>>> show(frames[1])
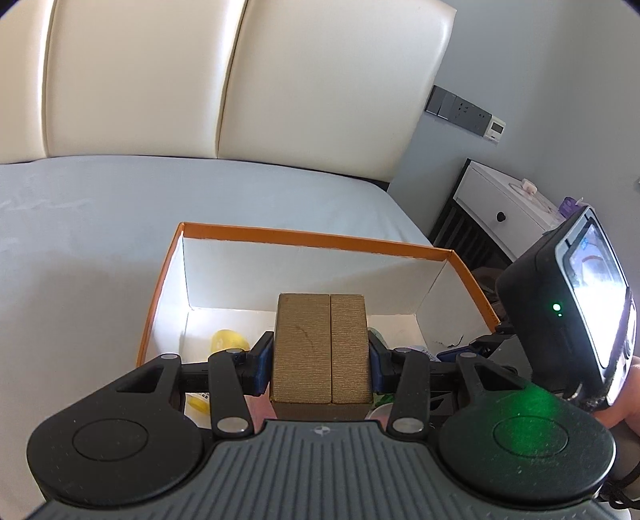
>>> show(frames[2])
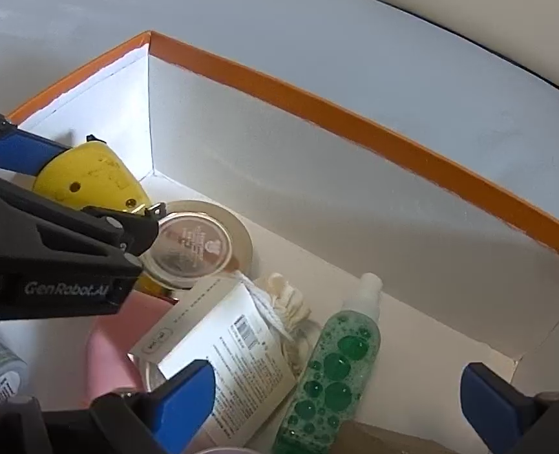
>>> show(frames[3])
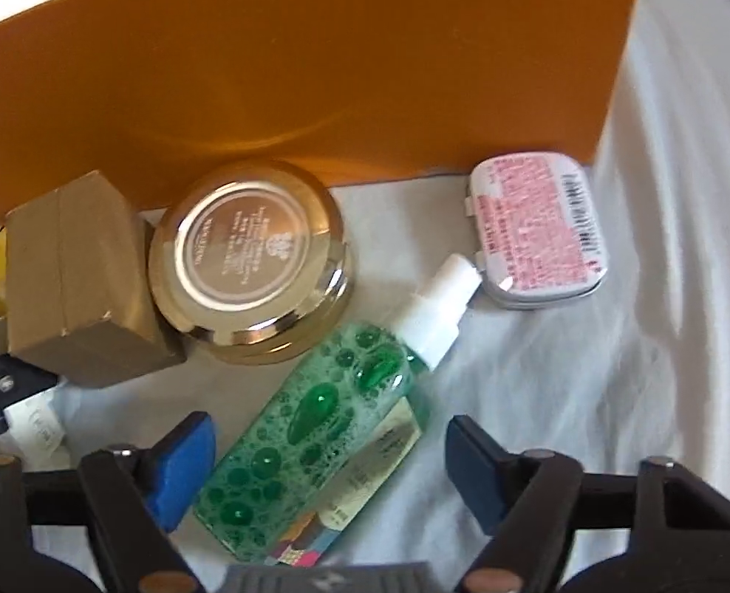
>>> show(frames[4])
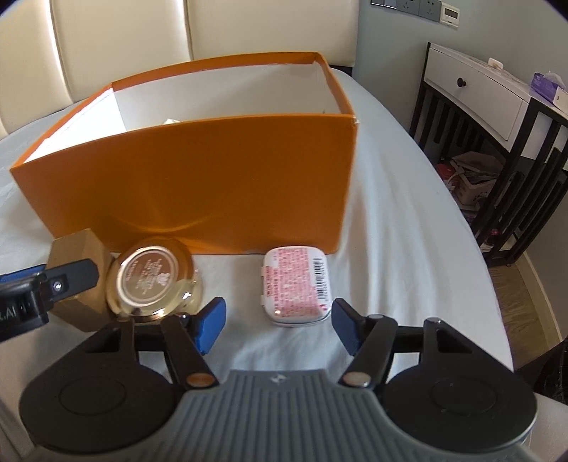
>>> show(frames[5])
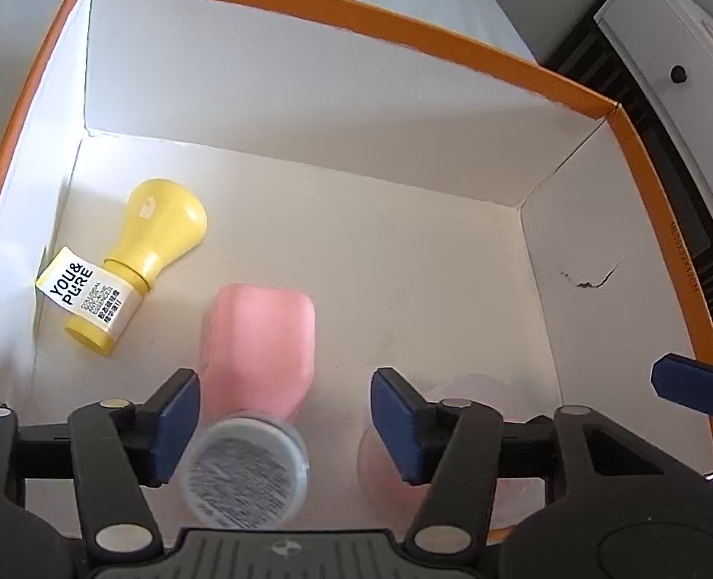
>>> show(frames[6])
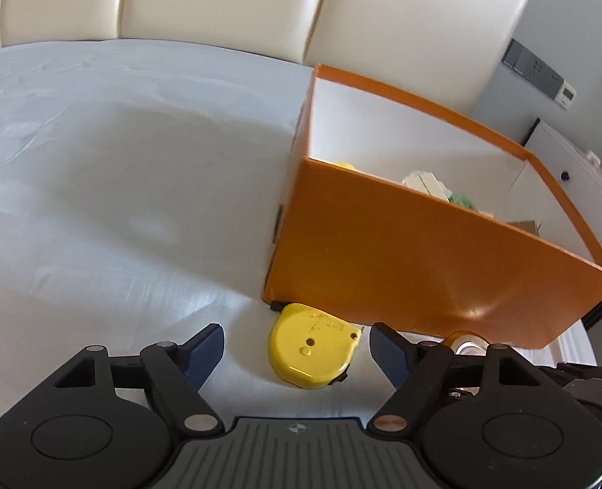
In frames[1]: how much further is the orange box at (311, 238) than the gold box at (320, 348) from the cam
How much farther the orange box at (311, 238) is than the gold box at (320, 348) from the camera: 158 mm.
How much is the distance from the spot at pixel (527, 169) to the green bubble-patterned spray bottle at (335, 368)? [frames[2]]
Straight-line distance, the spot at pixel (527, 169) to the green bubble-patterned spray bottle at (335, 368): 310 mm.
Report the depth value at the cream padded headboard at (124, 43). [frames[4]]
The camera sees the cream padded headboard at (124, 43) at a depth of 501 mm.
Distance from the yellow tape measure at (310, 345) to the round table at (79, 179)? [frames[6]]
The straight-line distance between the round table at (79, 179) and the yellow tape measure at (310, 345) is 256 mm.
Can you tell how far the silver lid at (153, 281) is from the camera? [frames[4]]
The silver lid at (153, 281) appears at a camera distance of 169 mm.
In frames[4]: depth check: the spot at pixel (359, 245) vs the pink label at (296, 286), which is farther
As for the spot at pixel (359, 245) and the pink label at (296, 286), the farther away is the spot at pixel (359, 245).
